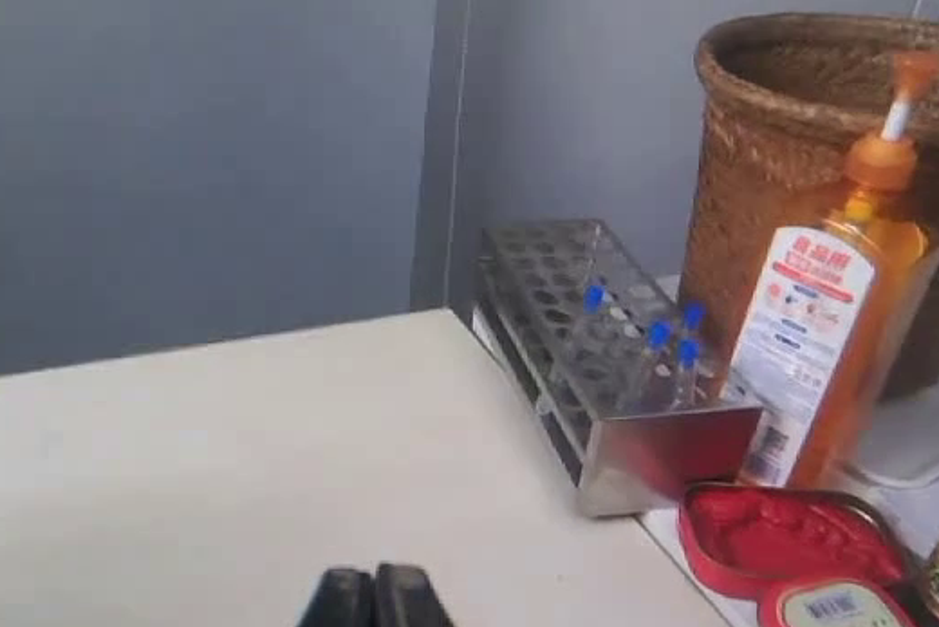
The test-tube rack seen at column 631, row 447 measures twelve centimetres across.
